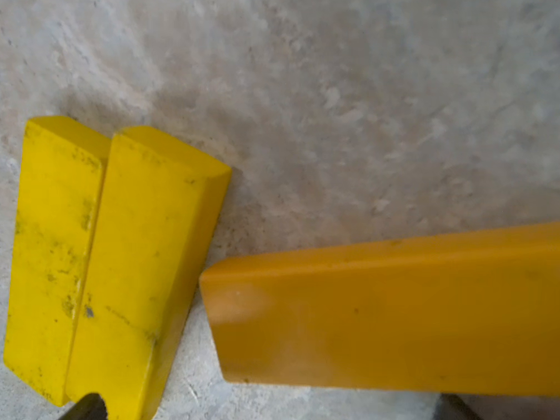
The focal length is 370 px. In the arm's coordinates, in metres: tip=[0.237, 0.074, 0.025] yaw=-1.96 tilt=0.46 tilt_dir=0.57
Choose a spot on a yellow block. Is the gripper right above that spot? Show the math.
Yellow block: at (166, 184)
Going straight down, the gripper lands at: (289, 364)
Gap right in the picture ~ -0.027 m
Gap up in the picture ~ 0.053 m
Picture right, in the arm's axes = (cos(yaw), sin(yaw)) = (cos(-1.96), sin(-1.96)) = (-0.379, -0.925)
Picture up, in the arm's axes = (-sin(yaw), cos(yaw)) = (0.925, -0.379)
Move = gap right * picture right + gap up * picture up = -0.027 * (-0.379, -0.925) + 0.053 * (0.925, -0.379) = (0.059, 0.005) m
New position = tip + move = (0.237, 0.074) + (0.059, 0.005) = (0.296, 0.079) m
Distance to move = sqrt(0.059**2 + 0.005**2) = 0.059 m
Lined up (within 0.02 m)? 0.059 >= 0.02, so no
